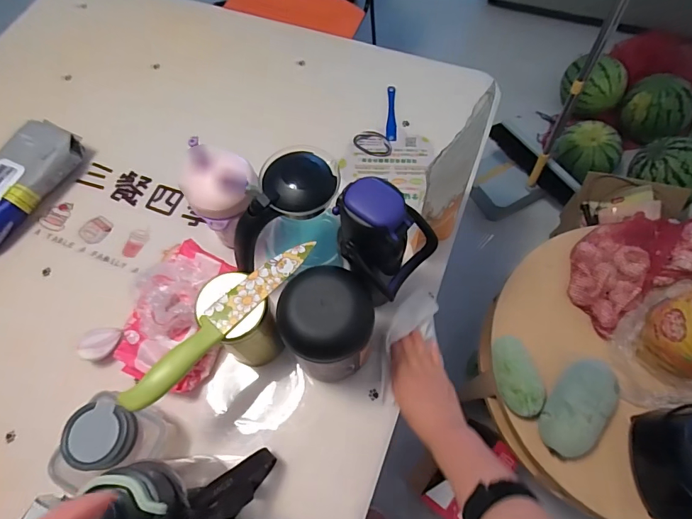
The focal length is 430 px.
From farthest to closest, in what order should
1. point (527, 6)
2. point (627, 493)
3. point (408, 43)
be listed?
point (408, 43), point (527, 6), point (627, 493)

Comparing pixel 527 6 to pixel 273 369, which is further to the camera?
pixel 527 6

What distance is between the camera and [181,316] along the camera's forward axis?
54.6 cm

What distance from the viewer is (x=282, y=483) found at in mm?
540

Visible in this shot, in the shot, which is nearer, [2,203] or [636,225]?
[2,203]

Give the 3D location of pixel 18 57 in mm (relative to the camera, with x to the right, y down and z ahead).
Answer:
(-648, -400, 851)

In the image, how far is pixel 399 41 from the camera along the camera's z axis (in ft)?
7.026

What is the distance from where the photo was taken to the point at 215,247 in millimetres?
674

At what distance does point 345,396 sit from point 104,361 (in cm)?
33.7

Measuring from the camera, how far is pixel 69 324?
25.13 inches

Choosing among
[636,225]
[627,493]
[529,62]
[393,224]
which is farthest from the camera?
[529,62]

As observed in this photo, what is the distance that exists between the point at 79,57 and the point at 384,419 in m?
0.899

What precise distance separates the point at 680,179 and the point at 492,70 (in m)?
0.988

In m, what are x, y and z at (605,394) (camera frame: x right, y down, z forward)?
(0.443, 0.231, 0.734)

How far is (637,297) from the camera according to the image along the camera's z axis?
856 millimetres

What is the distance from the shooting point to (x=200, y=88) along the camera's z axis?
0.850m

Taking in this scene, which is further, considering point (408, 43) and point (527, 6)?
point (408, 43)

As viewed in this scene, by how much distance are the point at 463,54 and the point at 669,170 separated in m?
1.112

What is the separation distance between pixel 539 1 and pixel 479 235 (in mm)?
957

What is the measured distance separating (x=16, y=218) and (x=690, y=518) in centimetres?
118.7

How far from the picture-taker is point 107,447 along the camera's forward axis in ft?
1.554

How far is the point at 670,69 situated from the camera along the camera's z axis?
1.413m

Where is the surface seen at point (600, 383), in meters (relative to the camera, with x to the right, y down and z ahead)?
(0.437, 0.214, 0.739)
